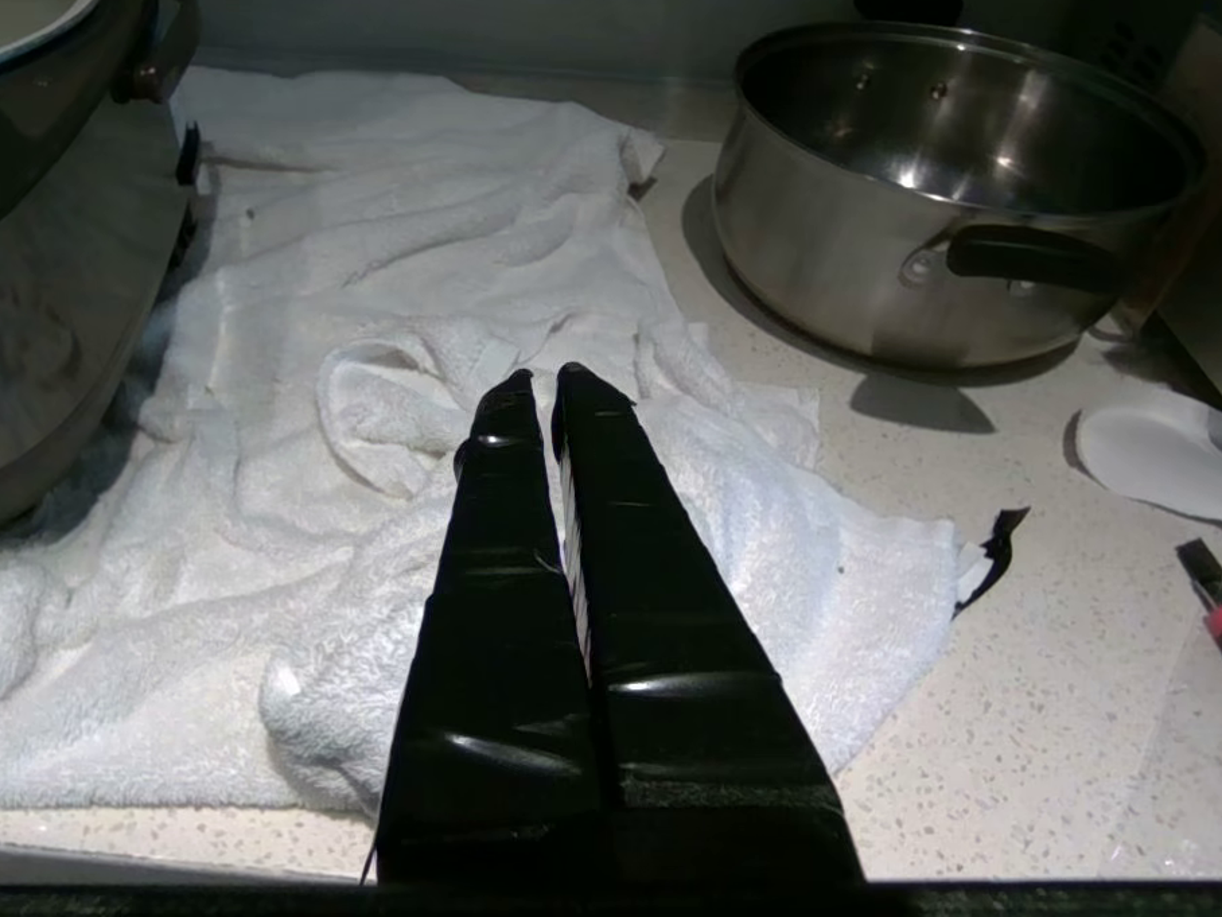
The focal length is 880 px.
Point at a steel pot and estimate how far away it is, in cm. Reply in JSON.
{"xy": [956, 174], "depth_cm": 59.0}
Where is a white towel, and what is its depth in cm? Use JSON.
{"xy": [148, 656], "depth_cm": 33.1}
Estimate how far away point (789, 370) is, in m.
0.494
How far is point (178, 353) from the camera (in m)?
0.458
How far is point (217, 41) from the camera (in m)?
0.711
